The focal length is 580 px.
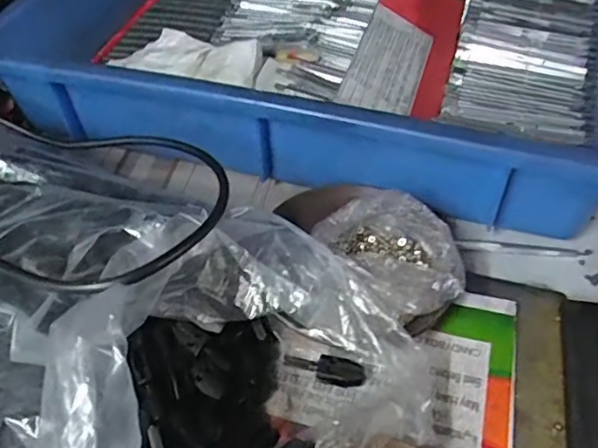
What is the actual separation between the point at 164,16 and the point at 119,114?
20.3 cm

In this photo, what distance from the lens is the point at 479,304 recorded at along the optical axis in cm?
33.5

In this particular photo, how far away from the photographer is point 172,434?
0.859 ft

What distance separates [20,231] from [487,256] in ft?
0.871

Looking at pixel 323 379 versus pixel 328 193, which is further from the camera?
pixel 328 193

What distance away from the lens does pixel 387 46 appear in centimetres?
45.6

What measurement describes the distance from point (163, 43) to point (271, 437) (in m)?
0.367

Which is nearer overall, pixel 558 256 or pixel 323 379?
pixel 323 379

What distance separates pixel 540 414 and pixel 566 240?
0.119 m

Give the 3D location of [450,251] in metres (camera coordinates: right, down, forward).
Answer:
(0.084, 0.015, 0.326)

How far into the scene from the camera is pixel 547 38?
1.478ft

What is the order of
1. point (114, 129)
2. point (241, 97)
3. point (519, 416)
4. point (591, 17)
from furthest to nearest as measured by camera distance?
point (591, 17), point (114, 129), point (241, 97), point (519, 416)

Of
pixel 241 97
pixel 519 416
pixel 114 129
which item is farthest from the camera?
pixel 114 129

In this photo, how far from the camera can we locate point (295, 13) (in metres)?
0.544

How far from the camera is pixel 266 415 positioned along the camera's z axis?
293 mm

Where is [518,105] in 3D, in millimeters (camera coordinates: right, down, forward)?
(151, -82, 410)

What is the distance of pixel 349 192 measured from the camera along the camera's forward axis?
1.226 ft

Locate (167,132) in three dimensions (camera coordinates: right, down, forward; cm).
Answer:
(-9.1, -6.3, 40.0)

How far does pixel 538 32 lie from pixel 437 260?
8.91 inches

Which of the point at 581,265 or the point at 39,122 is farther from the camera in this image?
the point at 39,122

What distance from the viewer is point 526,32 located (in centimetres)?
45.1

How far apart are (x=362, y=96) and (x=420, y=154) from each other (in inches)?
3.31

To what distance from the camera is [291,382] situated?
12.07 inches
